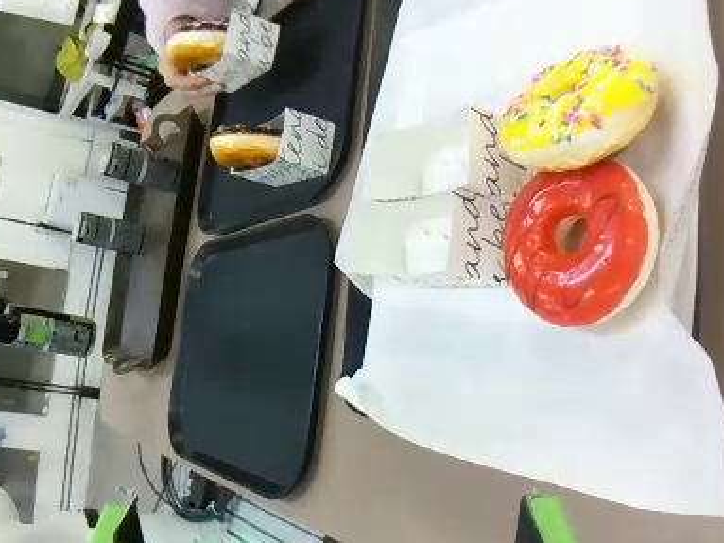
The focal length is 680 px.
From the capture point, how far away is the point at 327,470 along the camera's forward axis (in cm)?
55.2

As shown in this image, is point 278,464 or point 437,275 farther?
point 278,464

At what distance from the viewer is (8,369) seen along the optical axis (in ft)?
11.97

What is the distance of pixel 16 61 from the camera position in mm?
3770

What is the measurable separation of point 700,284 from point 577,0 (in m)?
0.21

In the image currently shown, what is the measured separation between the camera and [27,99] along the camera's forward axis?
149.93 inches

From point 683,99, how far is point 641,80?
0.084 feet

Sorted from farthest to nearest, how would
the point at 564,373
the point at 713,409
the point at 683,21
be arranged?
the point at 564,373, the point at 683,21, the point at 713,409

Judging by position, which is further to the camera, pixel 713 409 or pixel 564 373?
pixel 564 373

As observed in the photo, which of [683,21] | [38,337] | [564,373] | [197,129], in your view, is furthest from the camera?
[197,129]

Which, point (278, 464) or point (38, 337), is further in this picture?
point (38, 337)

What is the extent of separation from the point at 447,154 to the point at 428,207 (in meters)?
0.04

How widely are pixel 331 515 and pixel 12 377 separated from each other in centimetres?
376.6

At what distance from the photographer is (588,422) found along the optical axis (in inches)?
13.64

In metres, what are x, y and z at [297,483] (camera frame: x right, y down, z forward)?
(-0.055, 0.184, 0.576)

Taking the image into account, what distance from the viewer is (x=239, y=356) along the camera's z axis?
0.72 m

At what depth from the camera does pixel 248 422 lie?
2.213 feet

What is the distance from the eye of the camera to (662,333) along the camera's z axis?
1.041 feet

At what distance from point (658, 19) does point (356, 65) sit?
1.100ft

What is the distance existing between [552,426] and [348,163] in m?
0.33

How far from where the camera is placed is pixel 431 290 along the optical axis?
1.562 ft

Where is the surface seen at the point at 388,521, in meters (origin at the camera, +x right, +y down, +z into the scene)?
(0.021, 0.181, 0.477)

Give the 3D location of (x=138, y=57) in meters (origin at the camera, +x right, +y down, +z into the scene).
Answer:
(-0.846, -0.835, 2.463)
